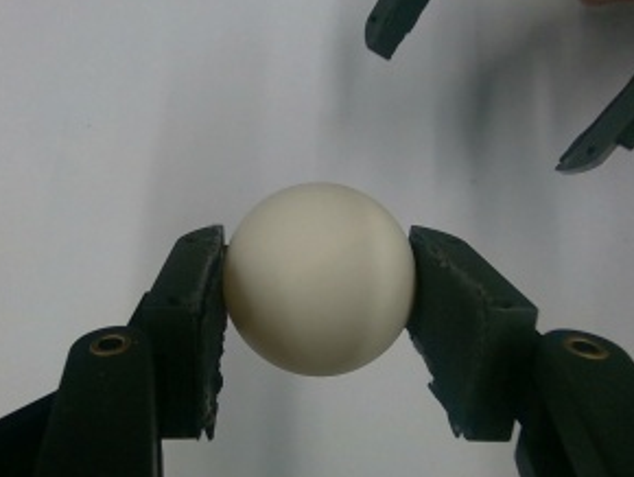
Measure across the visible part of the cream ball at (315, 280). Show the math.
Real size: about 3.3 cm
Opposite edges: (226, 280), (414, 280)
Apparent size = 414 - 226 = 188 px
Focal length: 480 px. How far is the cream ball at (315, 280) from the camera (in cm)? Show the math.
Distance = focal length * real size / apparent size = 480 * 3.3 / 188 = 8.4 cm
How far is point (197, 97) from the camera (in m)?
0.331
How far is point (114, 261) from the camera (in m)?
0.318
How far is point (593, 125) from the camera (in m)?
0.165
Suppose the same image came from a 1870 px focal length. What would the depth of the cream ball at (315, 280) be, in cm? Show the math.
Distance = focal length * real size / apparent size = 1870 * 3.3 / 188 = 32.8 cm
